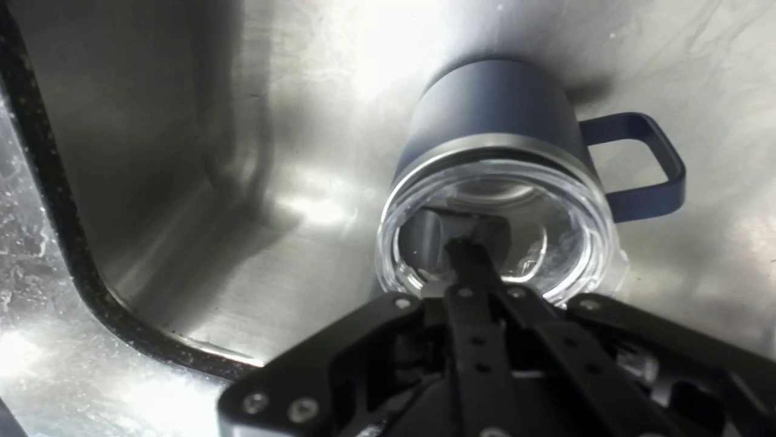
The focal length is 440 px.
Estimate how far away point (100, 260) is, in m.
0.183
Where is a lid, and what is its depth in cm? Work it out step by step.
Pixel: (510, 204)
Endpoints: (382, 221), (616, 236)
Apparent size = √((616 − 382)² + (236 − 221)²) = 234 px
Real size ≈ 8.5 cm
Distance = focal length × real size ÷ apparent size = 440 × 8.5 ÷ 234 = 16.0 cm
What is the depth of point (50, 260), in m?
0.169
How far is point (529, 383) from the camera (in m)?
0.093
